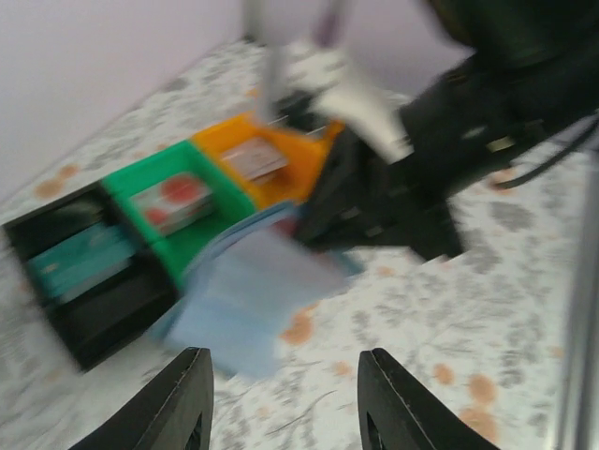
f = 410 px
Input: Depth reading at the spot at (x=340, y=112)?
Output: ~19.1 cm
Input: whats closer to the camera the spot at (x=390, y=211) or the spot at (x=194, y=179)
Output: the spot at (x=390, y=211)
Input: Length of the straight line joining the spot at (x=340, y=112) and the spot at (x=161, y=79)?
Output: ~63.6 cm
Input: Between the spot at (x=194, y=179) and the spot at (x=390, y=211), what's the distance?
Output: ~37.6 cm
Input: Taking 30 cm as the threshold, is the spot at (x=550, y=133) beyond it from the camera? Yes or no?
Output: no
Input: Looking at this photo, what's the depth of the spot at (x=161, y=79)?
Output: ~72.5 cm
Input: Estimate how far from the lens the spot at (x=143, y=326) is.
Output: ~41.1 cm
